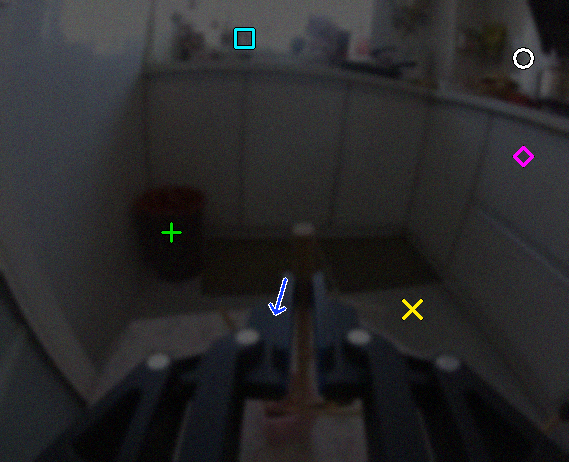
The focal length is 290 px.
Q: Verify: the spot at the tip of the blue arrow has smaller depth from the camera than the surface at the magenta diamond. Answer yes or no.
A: Yes.
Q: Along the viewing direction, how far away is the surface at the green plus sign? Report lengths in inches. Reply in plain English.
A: I'd estimate 36.2 inches.
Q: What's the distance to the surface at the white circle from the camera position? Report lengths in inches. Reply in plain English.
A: Approximately 34.4 inches.
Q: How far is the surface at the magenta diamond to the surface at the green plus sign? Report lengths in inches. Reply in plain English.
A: Around 45.9 inches, point to point.
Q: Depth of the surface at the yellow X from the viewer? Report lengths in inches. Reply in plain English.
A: It's 38.1 inches away.
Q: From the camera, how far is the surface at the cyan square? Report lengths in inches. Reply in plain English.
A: Looks like 53.3 inches.
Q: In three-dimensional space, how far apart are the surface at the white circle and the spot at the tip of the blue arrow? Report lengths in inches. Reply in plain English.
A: 67.8 inches or so.
